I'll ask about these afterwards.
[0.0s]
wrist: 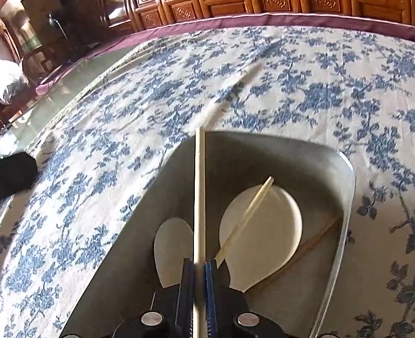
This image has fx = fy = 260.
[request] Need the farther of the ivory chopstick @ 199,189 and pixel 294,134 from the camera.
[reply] Pixel 294,134
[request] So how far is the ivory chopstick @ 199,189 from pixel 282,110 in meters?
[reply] 0.175 meters
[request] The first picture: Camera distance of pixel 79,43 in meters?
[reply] 1.446 meters
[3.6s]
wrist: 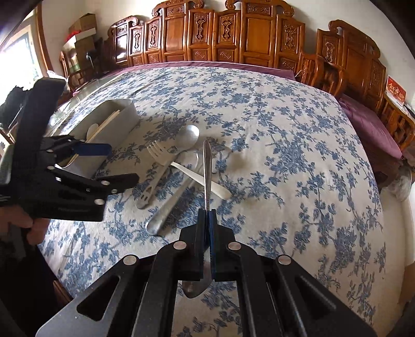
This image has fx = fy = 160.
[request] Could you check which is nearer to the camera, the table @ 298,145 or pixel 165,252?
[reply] Pixel 165,252
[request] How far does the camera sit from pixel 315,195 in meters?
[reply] 0.196 meters
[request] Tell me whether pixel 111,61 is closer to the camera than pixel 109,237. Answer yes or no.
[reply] No
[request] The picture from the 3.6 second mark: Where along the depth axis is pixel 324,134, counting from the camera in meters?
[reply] 0.282 meters
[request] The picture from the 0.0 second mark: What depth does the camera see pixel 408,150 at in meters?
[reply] 0.195 meters
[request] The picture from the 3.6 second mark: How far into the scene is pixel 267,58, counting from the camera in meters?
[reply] 0.892 meters
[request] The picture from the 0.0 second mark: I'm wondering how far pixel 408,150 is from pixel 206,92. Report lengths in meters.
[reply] 0.258 meters
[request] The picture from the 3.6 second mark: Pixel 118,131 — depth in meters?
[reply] 0.274 meters
